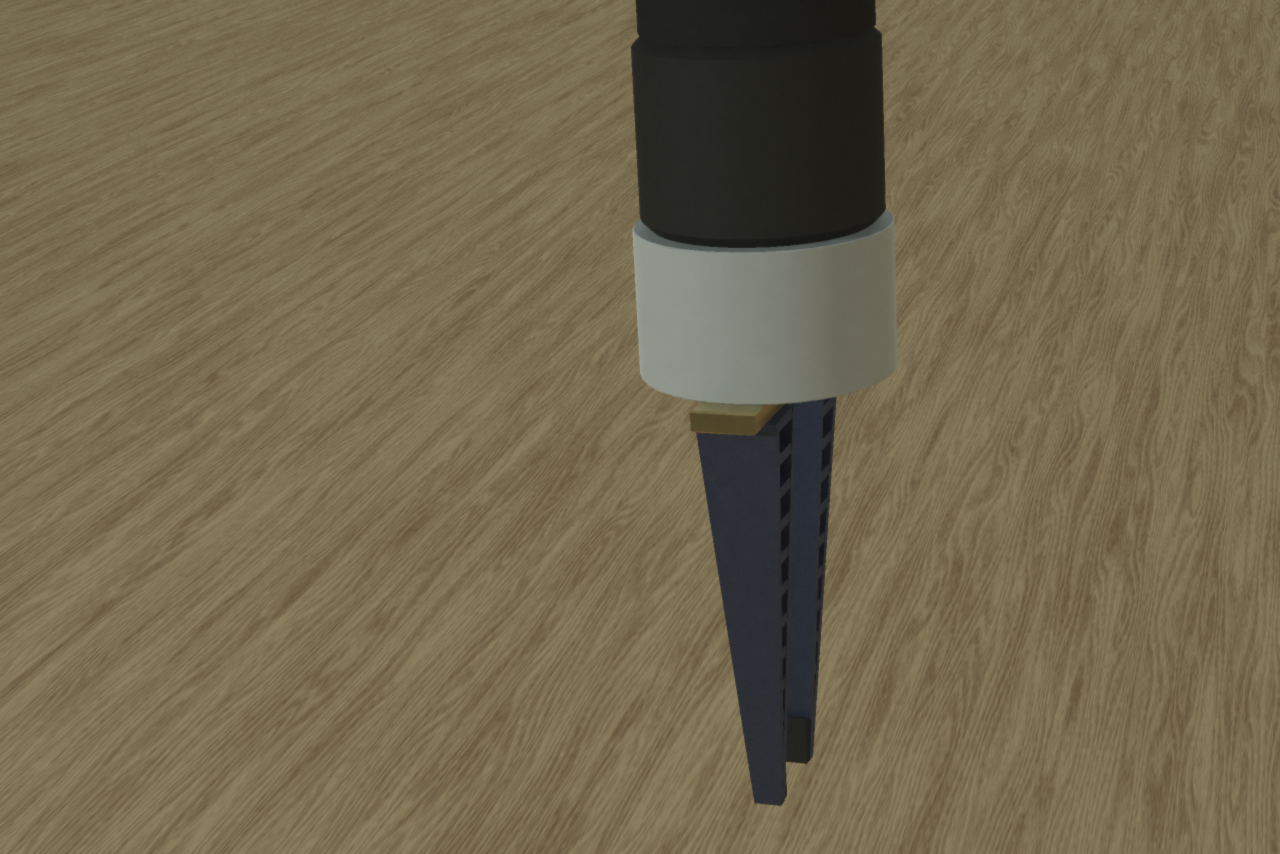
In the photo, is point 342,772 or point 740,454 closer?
point 740,454

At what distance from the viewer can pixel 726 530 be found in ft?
2.119

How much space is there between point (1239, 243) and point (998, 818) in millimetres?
1230

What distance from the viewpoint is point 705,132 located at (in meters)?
0.608

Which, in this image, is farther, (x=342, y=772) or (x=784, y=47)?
(x=342, y=772)

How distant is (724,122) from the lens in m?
0.606

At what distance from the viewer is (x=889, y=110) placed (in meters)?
2.912

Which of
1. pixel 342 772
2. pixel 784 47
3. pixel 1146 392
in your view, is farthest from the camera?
pixel 1146 392

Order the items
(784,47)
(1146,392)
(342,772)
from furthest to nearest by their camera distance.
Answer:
(1146,392)
(342,772)
(784,47)

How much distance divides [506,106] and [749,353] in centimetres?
233.8

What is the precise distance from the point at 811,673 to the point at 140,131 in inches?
86.97

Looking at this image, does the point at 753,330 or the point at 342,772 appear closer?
the point at 753,330

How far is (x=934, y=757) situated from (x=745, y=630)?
25.69 inches

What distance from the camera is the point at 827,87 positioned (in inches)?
23.84

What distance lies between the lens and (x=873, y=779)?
1.261m

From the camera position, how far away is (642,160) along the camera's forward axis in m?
0.631

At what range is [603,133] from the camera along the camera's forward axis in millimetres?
2777

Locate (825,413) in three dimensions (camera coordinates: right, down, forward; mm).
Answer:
(53, -4, 677)

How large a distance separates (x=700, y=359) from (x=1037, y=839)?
64.5cm

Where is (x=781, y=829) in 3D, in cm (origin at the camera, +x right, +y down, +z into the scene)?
(7.2, 20.6, 120.9)

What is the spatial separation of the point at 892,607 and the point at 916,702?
0.135 metres

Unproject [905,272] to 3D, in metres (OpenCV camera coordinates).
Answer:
(0.248, -0.144, 2.211)

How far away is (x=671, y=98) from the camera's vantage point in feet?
2.007
